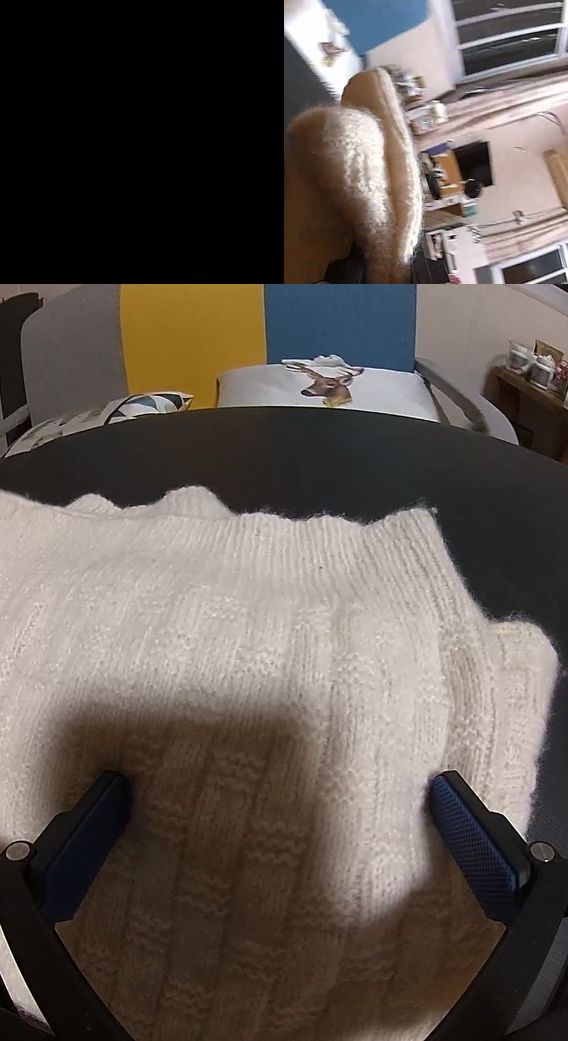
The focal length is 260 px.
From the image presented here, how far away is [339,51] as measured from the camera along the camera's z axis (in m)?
0.82

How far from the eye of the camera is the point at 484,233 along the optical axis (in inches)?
116.23

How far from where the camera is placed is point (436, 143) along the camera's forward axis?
6.457 feet

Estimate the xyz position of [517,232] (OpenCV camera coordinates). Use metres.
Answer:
(1.145, 1.061, 2.842)

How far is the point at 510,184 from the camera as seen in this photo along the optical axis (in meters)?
3.19

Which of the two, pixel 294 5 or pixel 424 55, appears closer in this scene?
pixel 294 5

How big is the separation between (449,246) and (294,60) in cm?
280.9

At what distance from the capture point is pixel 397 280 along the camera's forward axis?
0.09 metres

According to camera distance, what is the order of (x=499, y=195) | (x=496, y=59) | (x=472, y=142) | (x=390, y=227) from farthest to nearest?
(x=499, y=195)
(x=472, y=142)
(x=496, y=59)
(x=390, y=227)

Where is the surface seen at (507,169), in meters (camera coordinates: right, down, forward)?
(1.079, 0.339, 3.244)

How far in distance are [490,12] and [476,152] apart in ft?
5.01

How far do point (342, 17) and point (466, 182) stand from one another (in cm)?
226.0

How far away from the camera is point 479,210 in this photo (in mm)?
3108

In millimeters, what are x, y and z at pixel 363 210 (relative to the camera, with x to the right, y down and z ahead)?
(-25, 28, 98)

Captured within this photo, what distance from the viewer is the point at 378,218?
99 mm

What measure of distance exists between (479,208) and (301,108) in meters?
3.03

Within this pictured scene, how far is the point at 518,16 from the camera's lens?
1.54 meters

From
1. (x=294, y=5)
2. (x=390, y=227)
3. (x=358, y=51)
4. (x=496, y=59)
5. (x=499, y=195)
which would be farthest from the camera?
(x=499, y=195)

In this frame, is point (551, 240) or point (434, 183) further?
point (551, 240)

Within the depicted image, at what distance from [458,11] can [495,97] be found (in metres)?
0.70

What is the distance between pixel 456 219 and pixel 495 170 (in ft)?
2.51

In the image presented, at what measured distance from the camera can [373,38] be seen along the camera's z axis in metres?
1.03

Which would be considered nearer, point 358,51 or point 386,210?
point 386,210
